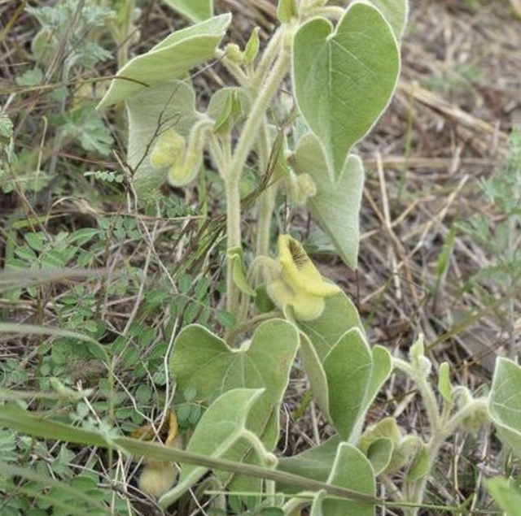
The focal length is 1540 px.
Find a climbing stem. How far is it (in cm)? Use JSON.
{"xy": [243, 155], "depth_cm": 53.2}
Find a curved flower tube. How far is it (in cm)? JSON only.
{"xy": [299, 282], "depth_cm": 52.8}
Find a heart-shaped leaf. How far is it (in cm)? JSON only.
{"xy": [334, 197], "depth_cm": 55.8}
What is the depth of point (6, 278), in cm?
47.9
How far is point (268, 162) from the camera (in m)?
0.544
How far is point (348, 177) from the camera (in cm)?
55.7
